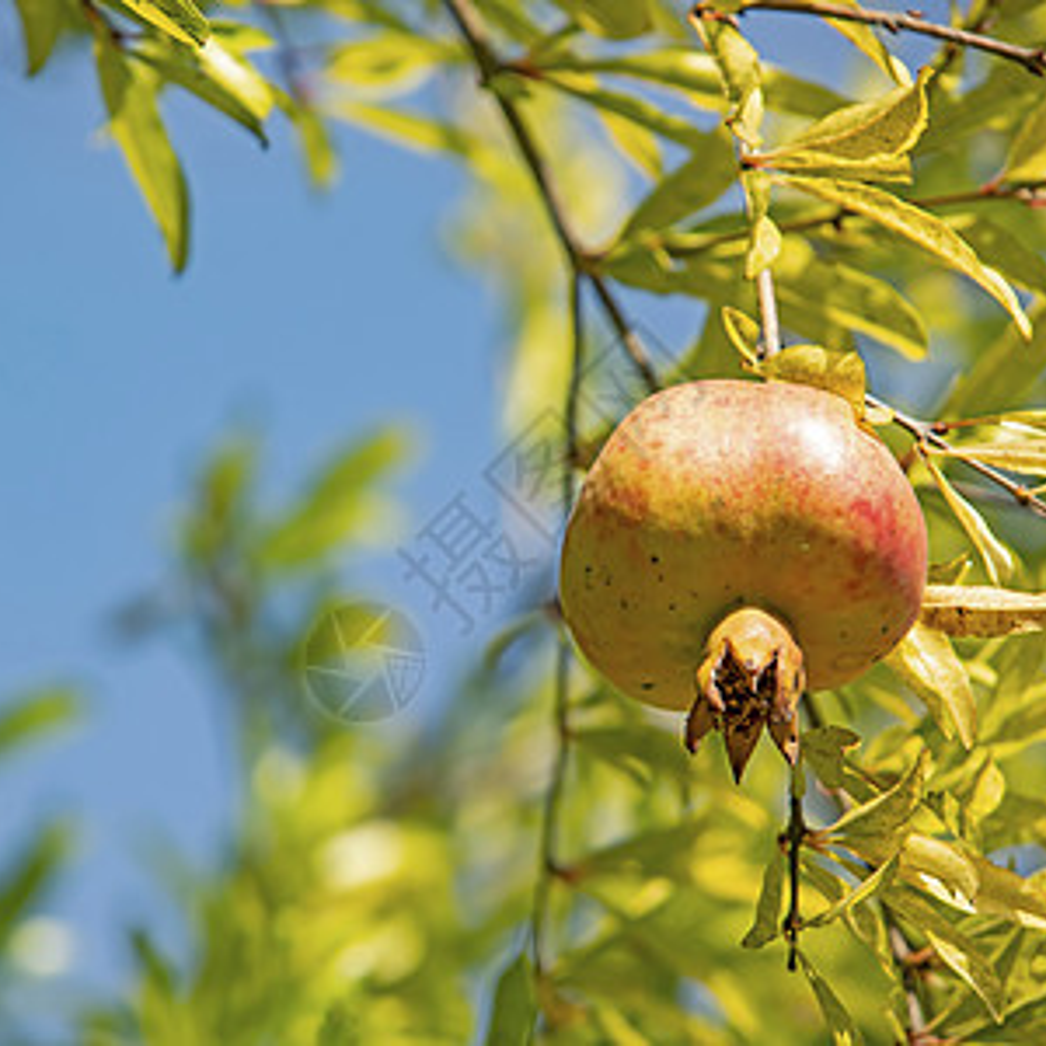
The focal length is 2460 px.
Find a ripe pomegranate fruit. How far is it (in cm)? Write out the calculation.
Pixel: (740, 556)
Opposite edges: (625, 692), (855, 420)
Span in pixels = √((855 - 625)² + (692 - 420)²) = 356 px
True span ≈ 7.6 cm
Depth = focal length × true span / span in pixels = 2460 × 7.6 / 356 = 52.5 cm
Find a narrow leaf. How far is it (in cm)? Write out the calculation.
Pixel: (918, 235)
Opposite edges: (779, 176), (1030, 326)
Span in pixels = √((1030 - 779)² + (326 - 176)²) = 292 px
True span ≈ 6.6 cm
Depth = focal length × true span / span in pixels = 2460 × 6.6 / 292 = 55.6 cm
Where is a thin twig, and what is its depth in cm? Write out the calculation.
Pixel: (559, 657)
Opposite edges: (538, 971), (580, 273)
Span in pixels = √((580 - 538)² + (971 - 273)²) = 699 px
True span ≈ 19.8 cm
Depth = focal length × true span / span in pixels = 2460 × 19.8 / 699 = 69.7 cm
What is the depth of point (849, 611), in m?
0.528
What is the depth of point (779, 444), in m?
0.523
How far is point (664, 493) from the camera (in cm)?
52.1
